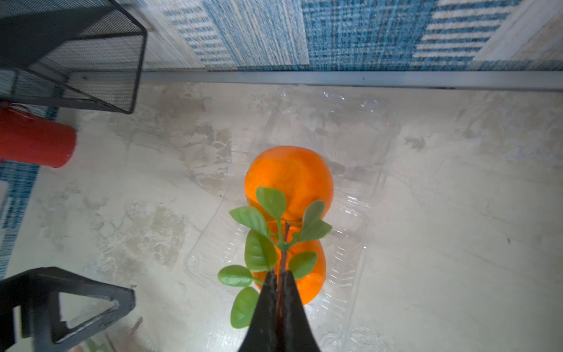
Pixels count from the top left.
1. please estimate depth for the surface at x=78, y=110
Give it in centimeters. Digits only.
45
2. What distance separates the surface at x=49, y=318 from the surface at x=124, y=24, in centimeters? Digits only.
34
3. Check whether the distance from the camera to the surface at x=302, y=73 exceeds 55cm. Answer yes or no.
No
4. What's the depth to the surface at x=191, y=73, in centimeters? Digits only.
38
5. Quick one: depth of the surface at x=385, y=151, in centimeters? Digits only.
26
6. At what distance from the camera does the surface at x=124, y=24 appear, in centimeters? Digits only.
28
